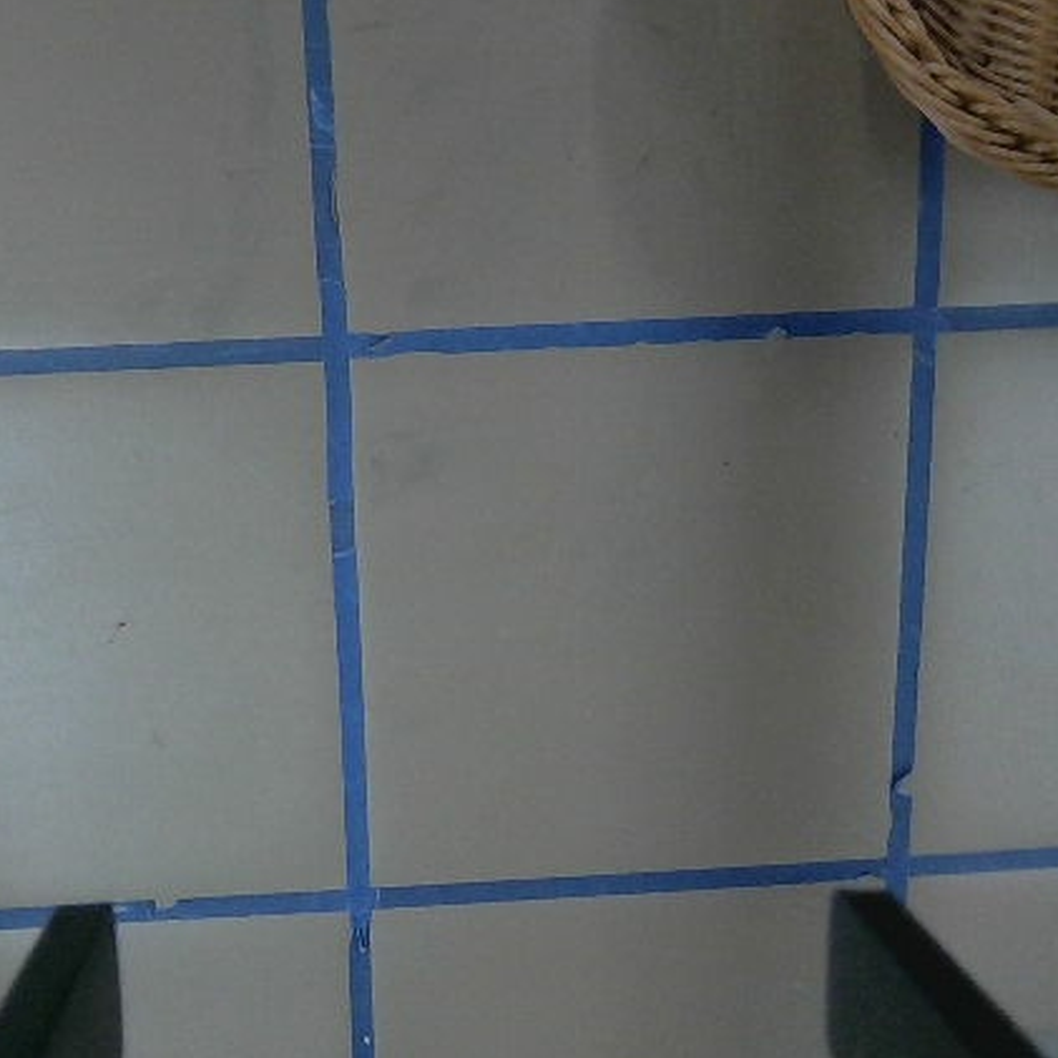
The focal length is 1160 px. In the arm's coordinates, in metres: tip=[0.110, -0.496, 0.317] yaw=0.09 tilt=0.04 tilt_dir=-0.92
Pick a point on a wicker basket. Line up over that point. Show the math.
Wicker basket: at (1019, 18)
Going straight down, the gripper lands at: (393, 544)
Error right in the image ≈ 0.236 m
Error up in the image ≈ 0.200 m
Image right, in the arm's axes = (cos(yaw), sin(yaw)) = (cos(0.09), sin(0.09)) = (0.996, 0.090)
Image up, in the arm's axes = (-sin(yaw), cos(yaw)) = (-0.090, 0.996)
Move = error right · image right + error up · image up = 0.236 · (0.996, 0.090) + 0.200 · (-0.090, 0.996) = (0.217, 0.220) m
Target = tip + move = (0.110, -0.496) + (0.217, 0.220) = (0.327, -0.276) m
Length of the move = √(0.217² + 0.220²) = 0.309 m
Lined up to begin with (within 0.02 m)? 0.309 ≥ 0.02, so no
